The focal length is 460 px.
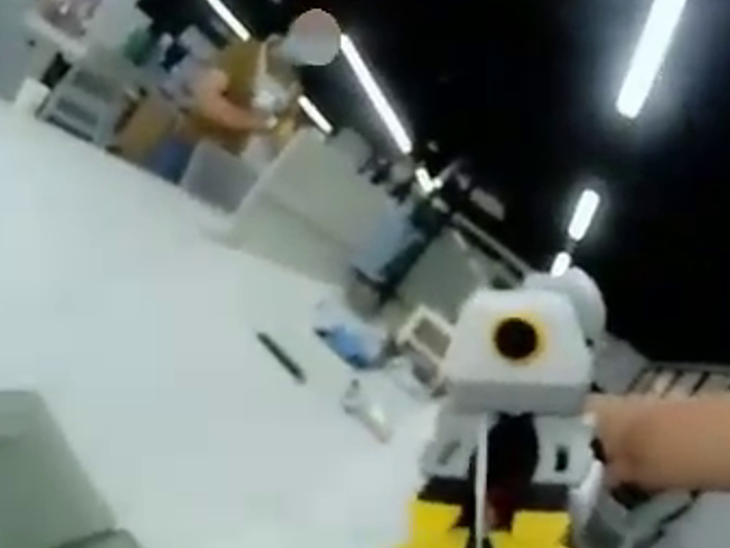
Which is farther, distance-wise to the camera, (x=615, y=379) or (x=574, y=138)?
(x=615, y=379)

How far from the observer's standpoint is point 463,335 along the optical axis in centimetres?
22.9

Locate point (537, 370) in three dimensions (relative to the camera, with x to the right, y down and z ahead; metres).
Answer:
(0.084, 0.047, 0.212)

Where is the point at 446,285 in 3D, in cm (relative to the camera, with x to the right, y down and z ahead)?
(49.0, 7.0, 275.4)

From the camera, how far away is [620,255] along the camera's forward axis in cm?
463.2

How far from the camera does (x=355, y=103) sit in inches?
203.05

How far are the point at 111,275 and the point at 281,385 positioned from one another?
0.305 meters

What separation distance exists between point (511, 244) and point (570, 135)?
2100mm

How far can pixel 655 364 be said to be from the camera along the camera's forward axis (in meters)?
5.088

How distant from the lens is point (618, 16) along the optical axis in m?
2.329

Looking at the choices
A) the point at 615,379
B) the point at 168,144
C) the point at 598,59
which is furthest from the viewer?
the point at 615,379

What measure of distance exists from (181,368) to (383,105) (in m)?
5.129

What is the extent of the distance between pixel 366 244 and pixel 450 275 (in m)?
1.021

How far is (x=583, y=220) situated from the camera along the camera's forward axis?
4.564 m

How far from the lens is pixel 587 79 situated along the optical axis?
3.035 metres

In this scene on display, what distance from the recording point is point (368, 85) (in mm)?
4944

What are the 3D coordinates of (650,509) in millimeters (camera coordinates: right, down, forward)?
(1584, 1338, 2001)

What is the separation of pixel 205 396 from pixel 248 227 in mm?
773

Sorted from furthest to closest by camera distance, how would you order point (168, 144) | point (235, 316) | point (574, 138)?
point (574, 138) → point (168, 144) → point (235, 316)

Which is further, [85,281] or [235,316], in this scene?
[235,316]

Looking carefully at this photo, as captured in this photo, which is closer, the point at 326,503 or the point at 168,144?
the point at 326,503

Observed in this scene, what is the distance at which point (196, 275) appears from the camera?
2.765 feet

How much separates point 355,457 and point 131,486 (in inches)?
14.98
